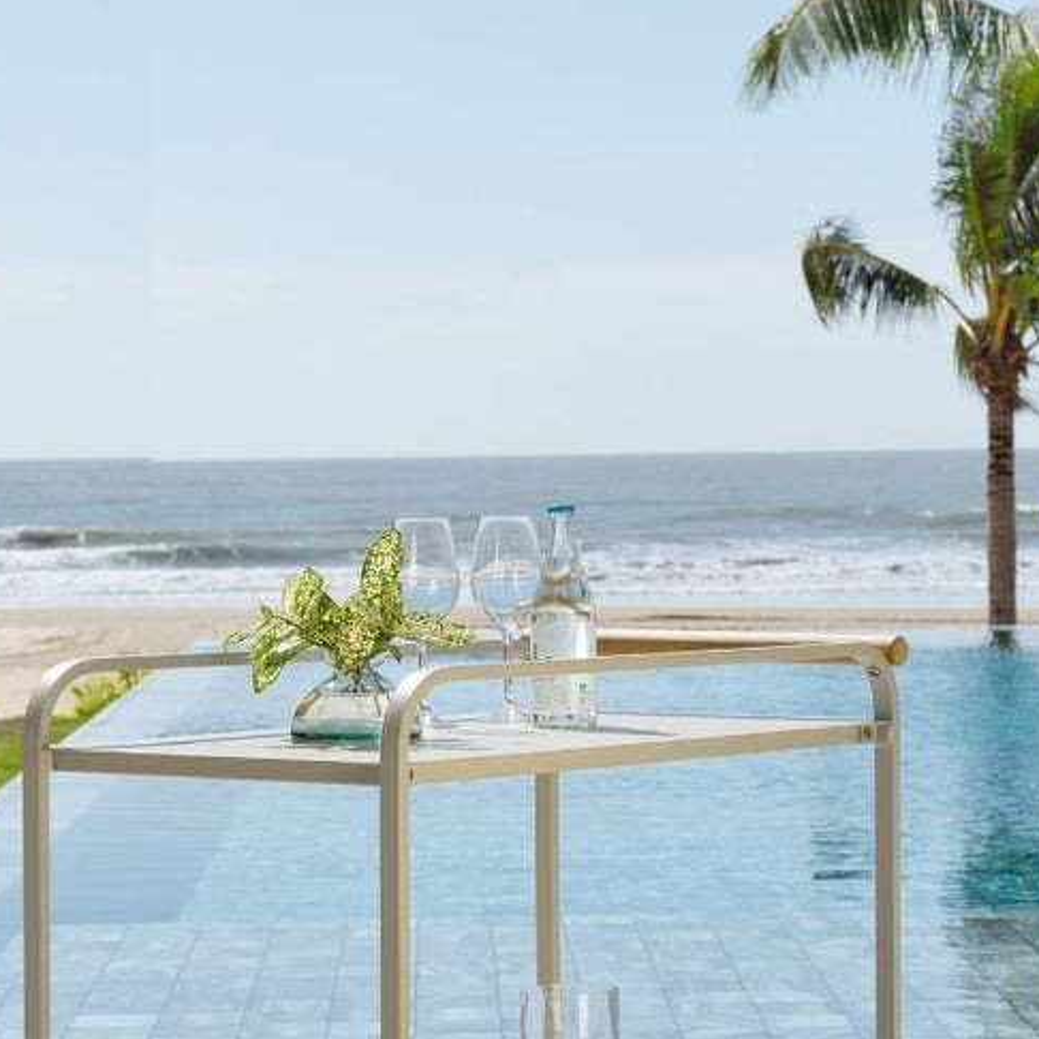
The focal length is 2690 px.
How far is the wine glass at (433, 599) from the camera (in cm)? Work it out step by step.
Endpoints: (409, 517), (422, 733)
Physical size ~ 22.8 cm
Apparent size = sqrt((422 - 409)**2 + (733 - 517)**2) = 216 px
Distance from the camera = focal length * physical size / apparent size = 2690 * 22.8 / 216 = 283.9 cm
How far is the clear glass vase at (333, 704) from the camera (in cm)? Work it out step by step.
Endpoints: (293, 710), (385, 710)
Physical size ~ 9.1 cm
Apparent size = 385 - 293 = 92 px
Distance from the camera = focal length * physical size / apparent size = 2690 * 9.1 / 92 = 266.1 cm
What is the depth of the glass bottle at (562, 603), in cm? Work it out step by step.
Endpoints: (561, 504), (563, 729)
Physical size ~ 24.4 cm
Apparent size = sqrt((563 - 561)**2 + (729 - 504)**2) = 225 px
Distance from the camera = focal length * physical size / apparent size = 2690 * 24.4 / 225 = 291.7 cm
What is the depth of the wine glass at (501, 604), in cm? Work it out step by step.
Endpoints: (520, 516), (505, 720)
Physical size ~ 22.0 cm
Apparent size = sqrt((520 - 505)**2 + (720 - 516)**2) = 205 px
Distance from the camera = focal length * physical size / apparent size = 2690 * 22.0 / 205 = 288.7 cm
